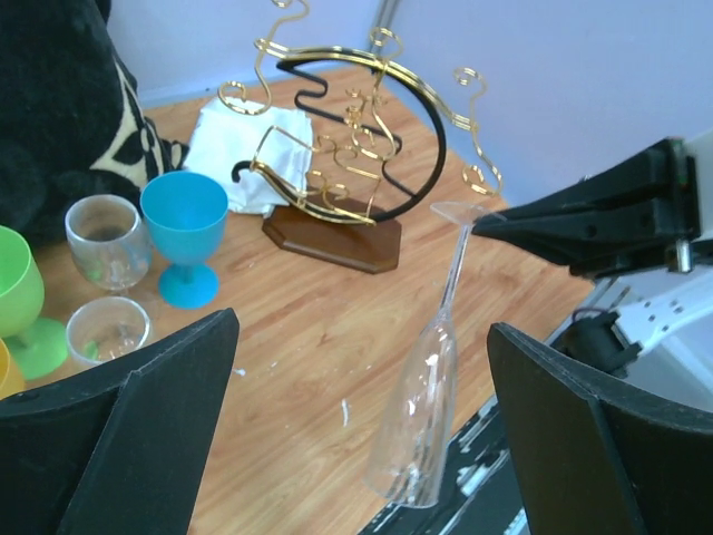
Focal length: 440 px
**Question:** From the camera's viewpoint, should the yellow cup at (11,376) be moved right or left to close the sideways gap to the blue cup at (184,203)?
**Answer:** Right.

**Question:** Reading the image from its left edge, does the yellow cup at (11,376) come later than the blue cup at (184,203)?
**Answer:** No.

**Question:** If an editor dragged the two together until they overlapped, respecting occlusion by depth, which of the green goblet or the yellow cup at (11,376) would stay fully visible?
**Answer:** The yellow cup.

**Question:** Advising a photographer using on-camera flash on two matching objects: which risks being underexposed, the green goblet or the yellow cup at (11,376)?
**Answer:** The green goblet.

